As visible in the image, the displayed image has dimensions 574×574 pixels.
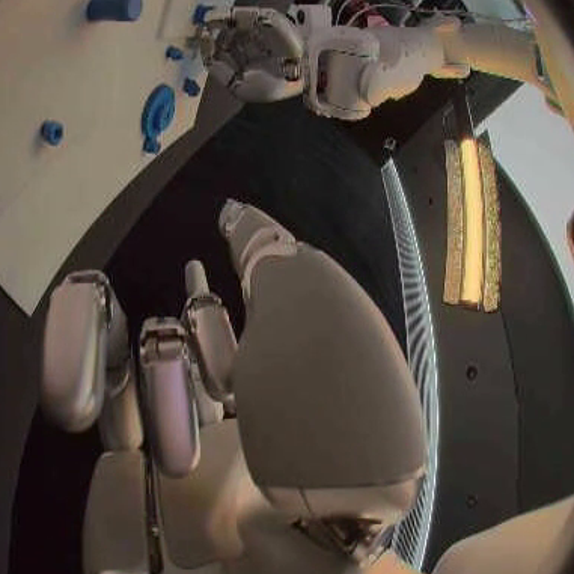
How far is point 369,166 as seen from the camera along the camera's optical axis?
2.643 metres

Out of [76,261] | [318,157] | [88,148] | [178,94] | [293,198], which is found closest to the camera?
[88,148]

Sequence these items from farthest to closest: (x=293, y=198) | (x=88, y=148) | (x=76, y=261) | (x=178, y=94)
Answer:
(x=293, y=198) > (x=178, y=94) > (x=76, y=261) > (x=88, y=148)

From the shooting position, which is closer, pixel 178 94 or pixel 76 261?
pixel 76 261

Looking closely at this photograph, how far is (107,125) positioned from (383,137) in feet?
12.057

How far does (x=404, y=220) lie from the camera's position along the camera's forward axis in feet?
7.085

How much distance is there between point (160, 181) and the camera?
1.139 ft

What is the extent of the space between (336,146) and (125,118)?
7.692 ft

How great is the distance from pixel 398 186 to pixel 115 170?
10.114ft

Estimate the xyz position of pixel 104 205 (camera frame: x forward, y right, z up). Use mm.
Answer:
(185, -230, 89)

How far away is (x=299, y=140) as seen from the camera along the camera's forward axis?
1580 mm

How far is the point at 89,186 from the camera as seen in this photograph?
141 mm

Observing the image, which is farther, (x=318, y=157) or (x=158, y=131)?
(x=318, y=157)

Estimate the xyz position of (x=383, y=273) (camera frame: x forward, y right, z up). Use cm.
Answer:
(169.3, 84.4, 9.8)

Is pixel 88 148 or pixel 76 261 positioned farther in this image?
pixel 76 261

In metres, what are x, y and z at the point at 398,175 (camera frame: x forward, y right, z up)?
(2.614, 1.654, 1.288)

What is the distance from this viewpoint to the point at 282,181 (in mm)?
1231

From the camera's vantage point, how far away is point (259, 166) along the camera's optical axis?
115.0 cm

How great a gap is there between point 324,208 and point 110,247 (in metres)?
1.356

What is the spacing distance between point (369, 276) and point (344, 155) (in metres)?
1.266

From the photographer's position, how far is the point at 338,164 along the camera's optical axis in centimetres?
189.1

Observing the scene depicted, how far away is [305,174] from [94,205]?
144.2cm

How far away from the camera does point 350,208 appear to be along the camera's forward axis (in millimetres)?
1693
